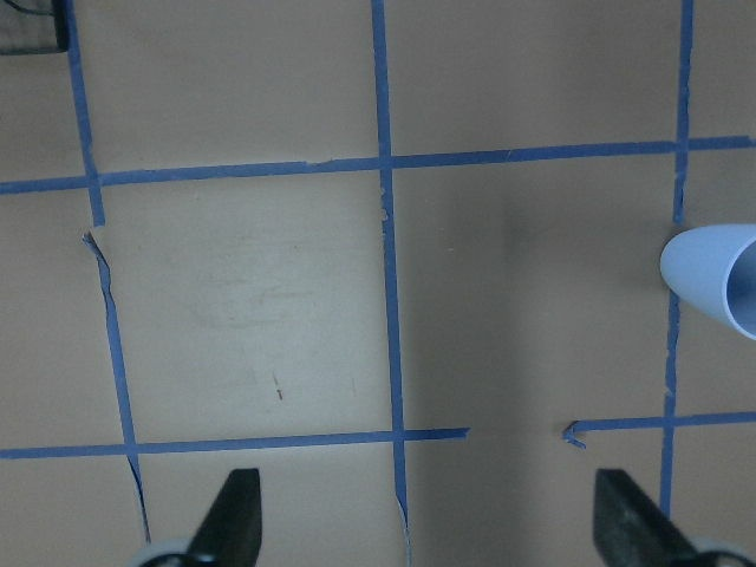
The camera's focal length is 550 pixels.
* **the cup at x=716, y=278 target offset from the fingertips:** right by 0.207 m, up by 0.039 m and forward by 0.209 m
